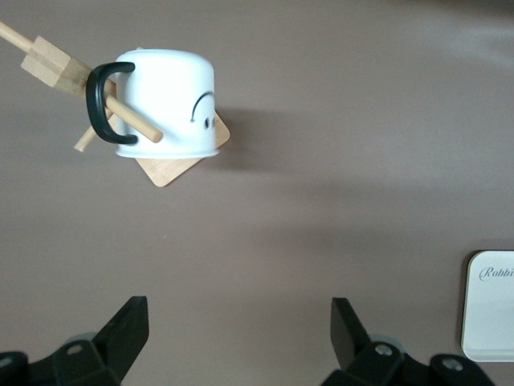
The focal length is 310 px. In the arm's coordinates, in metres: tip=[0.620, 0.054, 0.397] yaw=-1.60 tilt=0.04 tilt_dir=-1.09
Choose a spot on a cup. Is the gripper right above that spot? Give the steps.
Cup: at (166, 84)
Where the gripper would land: (245, 216)
Gap right in the picture ~ -0.055 m
Gap up in the picture ~ 0.145 m
Picture right, in the arm's axes = (cos(yaw), sin(yaw)) = (cos(-1.60), sin(-1.60)) = (-0.029, -1.000)
Picture up, in the arm's axes = (-sin(yaw), cos(yaw)) = (1.000, -0.029)
Move = gap right * picture right + gap up * picture up = -0.055 * (-0.029, -1.000) + 0.145 * (1.000, -0.029) = (0.147, 0.051) m
New position = tip + move = (0.620, 0.054) + (0.147, 0.051) = (0.767, 0.105) m
Distance to move = sqrt(0.147**2 + 0.051**2) = 0.156 m
Lined up (within 0.02 m)? 0.156 >= 0.02, so no
